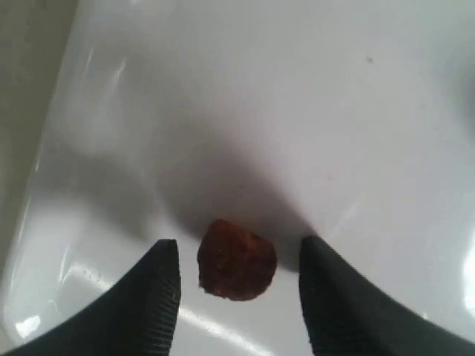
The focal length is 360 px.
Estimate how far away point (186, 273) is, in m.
0.135
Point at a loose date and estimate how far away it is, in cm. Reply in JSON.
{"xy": [237, 259], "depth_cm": 10.7}
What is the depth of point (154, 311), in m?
0.088
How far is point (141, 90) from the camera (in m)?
0.106
